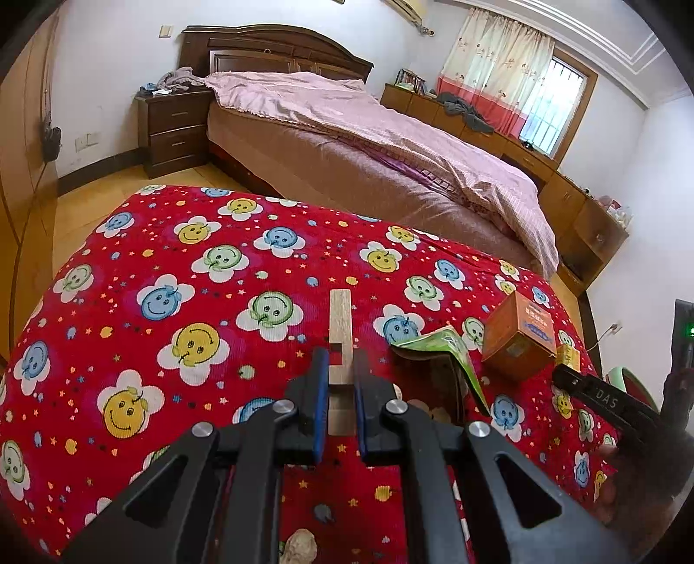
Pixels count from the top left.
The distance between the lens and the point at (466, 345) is 18.4 centimeters.
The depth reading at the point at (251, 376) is 13.0 centimeters.
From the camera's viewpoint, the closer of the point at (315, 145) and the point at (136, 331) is the point at (136, 331).
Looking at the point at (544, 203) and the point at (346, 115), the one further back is the point at (544, 203).
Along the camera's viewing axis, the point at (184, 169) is 134.0 centimeters out.
